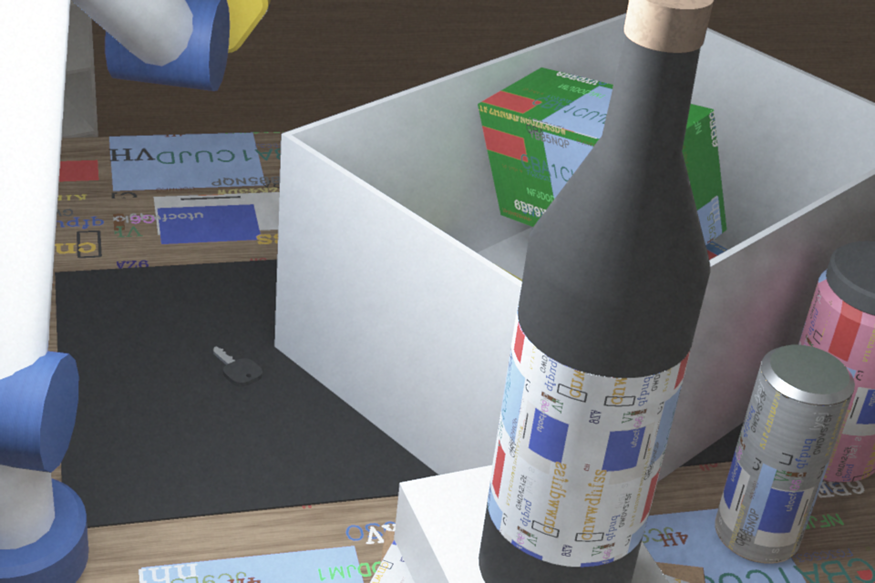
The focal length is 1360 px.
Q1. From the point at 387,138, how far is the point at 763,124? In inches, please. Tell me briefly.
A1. Around 12.2 in.

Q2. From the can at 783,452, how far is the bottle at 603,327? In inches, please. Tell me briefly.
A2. Around 11.1 in.

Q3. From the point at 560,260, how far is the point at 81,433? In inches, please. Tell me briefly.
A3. Around 17.2 in.

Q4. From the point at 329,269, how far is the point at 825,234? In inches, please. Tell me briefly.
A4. Around 12.6 in.

